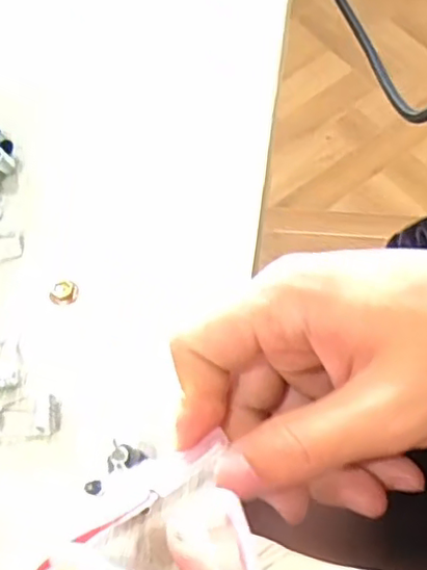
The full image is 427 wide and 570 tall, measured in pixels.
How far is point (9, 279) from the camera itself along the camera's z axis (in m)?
0.283

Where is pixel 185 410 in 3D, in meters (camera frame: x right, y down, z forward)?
(-0.009, 0.040, 0.202)

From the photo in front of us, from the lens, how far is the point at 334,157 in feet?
4.070

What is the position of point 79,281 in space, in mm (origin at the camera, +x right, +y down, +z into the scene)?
(-54, 0, 278)

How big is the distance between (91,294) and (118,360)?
32 mm

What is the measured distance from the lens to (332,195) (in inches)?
46.66

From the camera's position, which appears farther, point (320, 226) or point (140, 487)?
point (320, 226)

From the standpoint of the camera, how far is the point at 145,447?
23.6 cm

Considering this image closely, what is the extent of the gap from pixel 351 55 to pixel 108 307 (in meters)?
1.221

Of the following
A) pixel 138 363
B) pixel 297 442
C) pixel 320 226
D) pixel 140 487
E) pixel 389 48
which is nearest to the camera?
pixel 297 442

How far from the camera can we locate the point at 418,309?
179mm

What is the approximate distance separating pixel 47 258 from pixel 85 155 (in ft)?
0.180

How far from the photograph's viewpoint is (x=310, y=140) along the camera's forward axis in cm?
127.9

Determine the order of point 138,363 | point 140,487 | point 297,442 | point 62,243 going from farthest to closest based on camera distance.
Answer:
point 62,243 > point 138,363 > point 140,487 > point 297,442

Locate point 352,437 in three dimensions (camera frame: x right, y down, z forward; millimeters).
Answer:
(39, 43, 176)

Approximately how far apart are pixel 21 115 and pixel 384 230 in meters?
0.899

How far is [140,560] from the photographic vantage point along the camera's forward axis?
214mm

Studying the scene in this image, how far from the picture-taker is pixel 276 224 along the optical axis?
115.5 centimetres

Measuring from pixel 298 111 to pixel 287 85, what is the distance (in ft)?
0.202

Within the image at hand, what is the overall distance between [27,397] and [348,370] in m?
0.130

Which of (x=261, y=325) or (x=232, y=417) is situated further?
(x=232, y=417)

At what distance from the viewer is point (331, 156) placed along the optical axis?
4.074 ft

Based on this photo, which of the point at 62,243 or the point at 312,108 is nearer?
the point at 62,243
